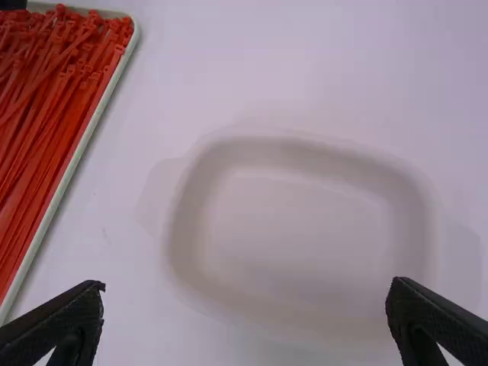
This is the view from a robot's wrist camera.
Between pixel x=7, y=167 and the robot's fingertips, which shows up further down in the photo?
the robot's fingertips
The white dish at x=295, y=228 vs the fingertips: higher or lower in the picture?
higher
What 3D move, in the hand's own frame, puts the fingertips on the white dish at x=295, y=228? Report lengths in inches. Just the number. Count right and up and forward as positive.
[+1.6, -2.6, +5.4]
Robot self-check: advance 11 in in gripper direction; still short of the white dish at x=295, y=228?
no
